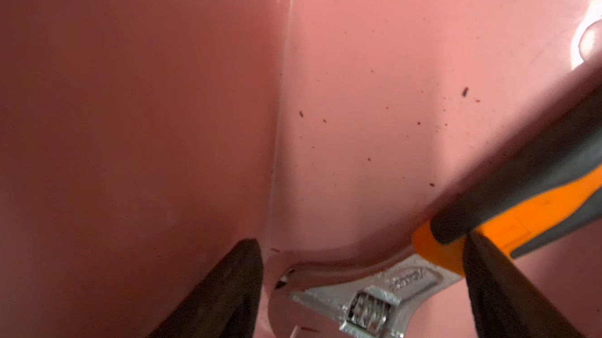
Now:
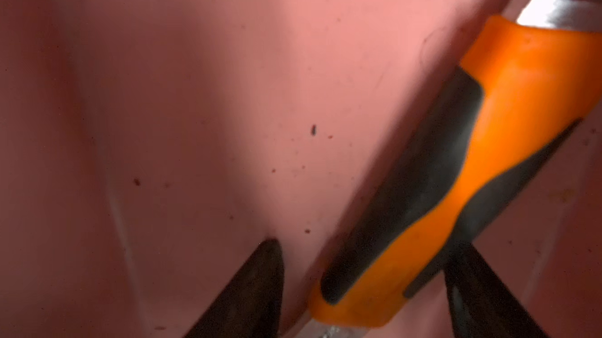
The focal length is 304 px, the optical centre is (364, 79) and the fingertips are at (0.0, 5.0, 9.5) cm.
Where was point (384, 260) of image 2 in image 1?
[507, 217]
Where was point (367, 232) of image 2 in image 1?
[499, 188]
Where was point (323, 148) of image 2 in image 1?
[468, 110]
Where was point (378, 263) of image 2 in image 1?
[501, 218]
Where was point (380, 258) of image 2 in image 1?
[505, 213]
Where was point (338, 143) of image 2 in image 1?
[483, 108]
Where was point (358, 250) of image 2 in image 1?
[483, 203]
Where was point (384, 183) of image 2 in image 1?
[522, 151]
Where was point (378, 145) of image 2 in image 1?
[519, 116]
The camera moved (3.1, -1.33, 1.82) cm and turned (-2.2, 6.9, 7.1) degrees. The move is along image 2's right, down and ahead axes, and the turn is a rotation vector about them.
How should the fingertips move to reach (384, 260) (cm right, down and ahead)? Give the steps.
Same point in image 1: (507, 217)
Lens distortion: small
Corrected for the turn = (507, 217) rotated by (2.2, -6.9, -7.1) degrees = (477, 182)
Parallax in x = 477 - 384 = 93 px
Pixels from centre = 477 - 364 = 113 px
Depth = (focal length × move right - pixels from centre × move ahead) / parallax = (304 × 3.1 - 113 × 1.82) / 93 = (942.4 - 205.66) / 93 = 736.74 / 93 = 7.9 cm
Right of the camera ≈ 0.5 cm
Down from the camera ≈ 4.4 cm
Offset = (right, down, depth) - fingertips = (0.5, 4.4, 7.9) - (0.0, 5.0, 9.5) = (0.5, -0.6, -1.6) cm
Would the fingertips close on that exact spot? maybe
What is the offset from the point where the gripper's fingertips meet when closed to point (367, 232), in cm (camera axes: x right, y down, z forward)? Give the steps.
Same point in image 1: (499, 188)
Lens distortion: small
Corrected for the turn = (499, 188) rotated by (2.2, -6.9, -7.1) degrees = (467, 156)
Parallax in x = 467 - 367 = 100 px
Pixels from centre = 467 - 364 = 103 px
Depth = (focal length × move right - pixels from centre × move ahead) / parallax = (304 × 3.1 - 103 × 1.82) / 100 = (942.4 - 187.46) / 100 = 754.94 / 100 = 7.5 cm
Right of the camera ≈ 0.1 cm
Down from the camera ≈ 3.6 cm
Offset = (right, down, depth) - fingertips = (0.1, 3.6, 7.5) - (0.0, 5.0, 9.5) = (0.1, -1.4, -2.0) cm
Would the fingertips close on that exact spot? no
